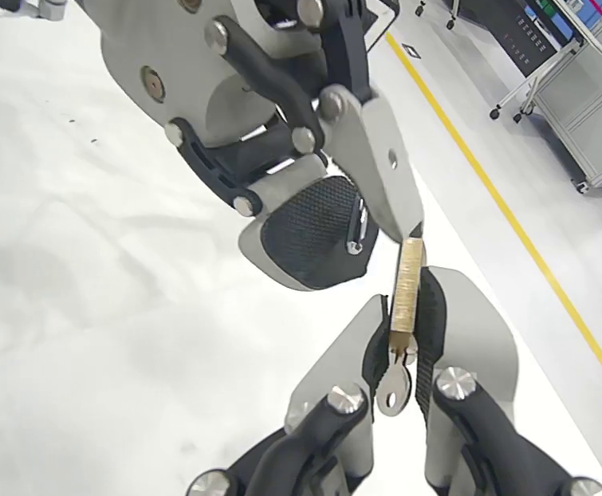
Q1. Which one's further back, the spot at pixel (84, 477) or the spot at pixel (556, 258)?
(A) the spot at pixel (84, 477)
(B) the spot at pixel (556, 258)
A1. (B) the spot at pixel (556, 258)

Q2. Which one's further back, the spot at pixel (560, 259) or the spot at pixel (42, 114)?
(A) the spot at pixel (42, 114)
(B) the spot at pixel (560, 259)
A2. (B) the spot at pixel (560, 259)

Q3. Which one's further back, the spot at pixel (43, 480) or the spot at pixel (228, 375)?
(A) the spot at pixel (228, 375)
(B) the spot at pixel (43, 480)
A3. (A) the spot at pixel (228, 375)

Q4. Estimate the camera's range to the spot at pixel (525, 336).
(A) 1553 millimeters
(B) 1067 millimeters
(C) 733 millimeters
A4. (A) 1553 millimeters

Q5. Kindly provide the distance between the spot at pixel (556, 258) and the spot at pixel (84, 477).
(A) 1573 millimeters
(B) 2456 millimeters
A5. (B) 2456 millimeters

